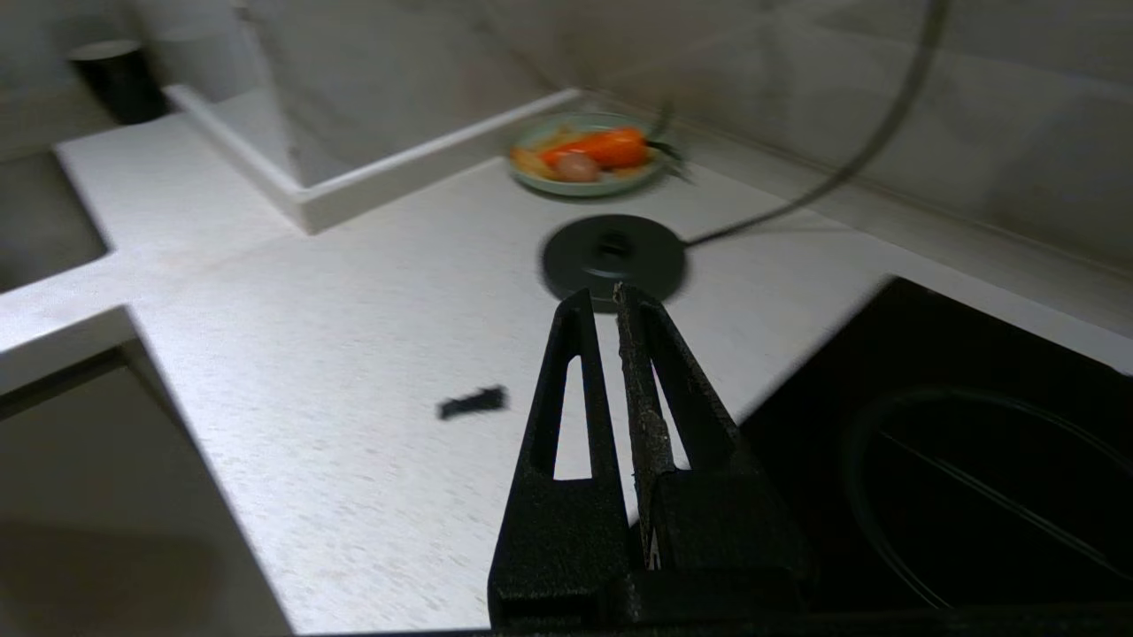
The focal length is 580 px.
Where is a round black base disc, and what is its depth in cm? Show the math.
Position in the image: (612, 249)
Edge pixels: (543, 263), (684, 263)
Size in the image = 684 − 543 = 141 px
Real size ≈ 12.7 cm
Distance from the camera = focal length × real size / size in the image = 580 × 12.7 / 141 = 52.2 cm
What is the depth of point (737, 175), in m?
0.64
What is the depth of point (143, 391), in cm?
58.0
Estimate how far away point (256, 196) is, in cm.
66.2
